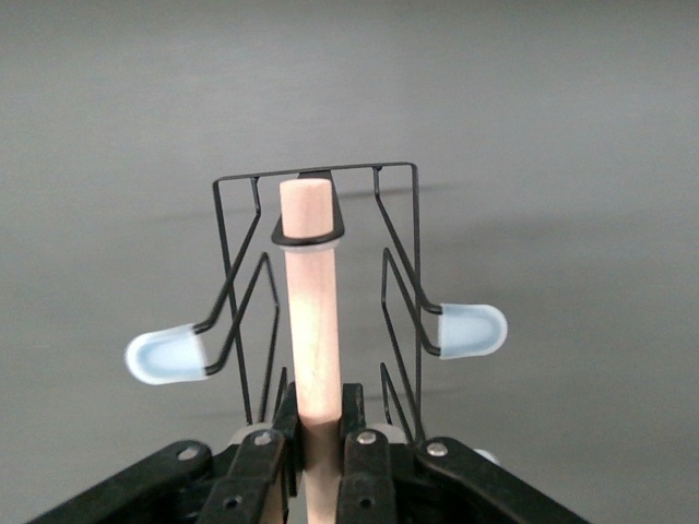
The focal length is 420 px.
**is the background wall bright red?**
No, the background is plain grey.

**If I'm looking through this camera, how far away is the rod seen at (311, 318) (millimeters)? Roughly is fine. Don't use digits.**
One hundred seventeen millimetres

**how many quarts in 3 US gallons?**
3 US gallons is 12 quarts.

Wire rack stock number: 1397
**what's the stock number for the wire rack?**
It's 1397.

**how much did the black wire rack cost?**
Can't tell the rack's price from a photo.

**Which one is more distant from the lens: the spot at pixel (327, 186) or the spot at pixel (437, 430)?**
The spot at pixel (437, 430)

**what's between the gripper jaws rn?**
A pale wooden rod is between the black jaws.

